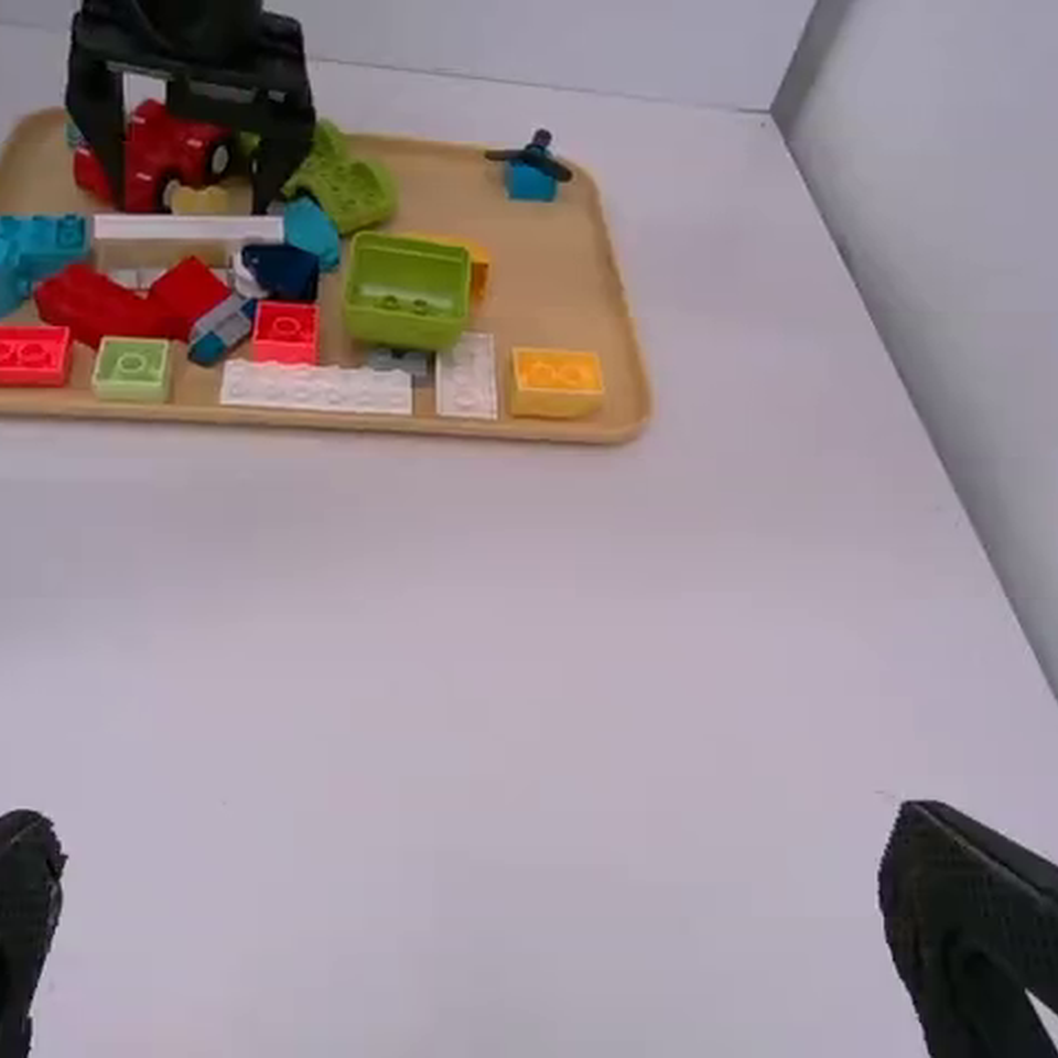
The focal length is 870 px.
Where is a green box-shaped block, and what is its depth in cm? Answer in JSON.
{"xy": [408, 285], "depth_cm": 47.9}
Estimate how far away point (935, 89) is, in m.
0.560
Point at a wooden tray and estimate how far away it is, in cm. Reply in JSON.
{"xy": [554, 281], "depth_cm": 54.5}
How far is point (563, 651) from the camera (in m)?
0.390
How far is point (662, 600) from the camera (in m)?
0.415
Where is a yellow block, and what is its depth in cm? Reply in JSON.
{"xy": [554, 384], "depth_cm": 45.7}
